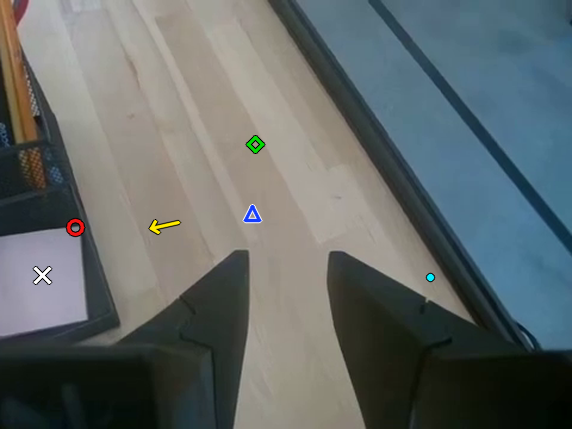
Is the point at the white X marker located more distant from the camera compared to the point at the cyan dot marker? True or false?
False.
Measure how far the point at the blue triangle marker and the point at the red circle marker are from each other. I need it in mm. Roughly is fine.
Roughly 143 mm.
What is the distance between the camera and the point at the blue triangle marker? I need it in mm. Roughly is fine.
Roughly 341 mm.
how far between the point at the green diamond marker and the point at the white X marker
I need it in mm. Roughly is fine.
Roughly 212 mm.
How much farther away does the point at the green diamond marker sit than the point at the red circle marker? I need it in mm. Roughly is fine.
Roughly 84 mm.
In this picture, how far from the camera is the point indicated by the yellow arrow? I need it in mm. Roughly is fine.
Roughly 313 mm.
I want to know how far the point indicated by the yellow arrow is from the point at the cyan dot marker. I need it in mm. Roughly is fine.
Roughly 245 mm.
